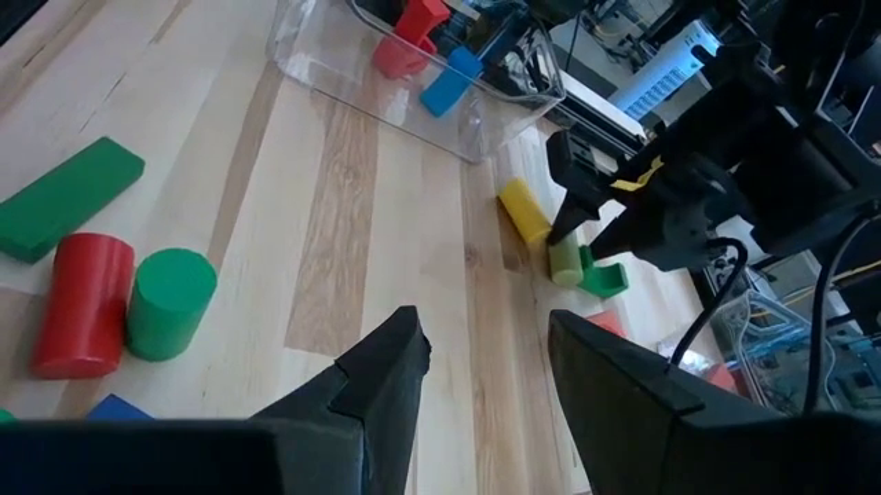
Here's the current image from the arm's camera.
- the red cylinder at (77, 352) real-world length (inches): 2.5
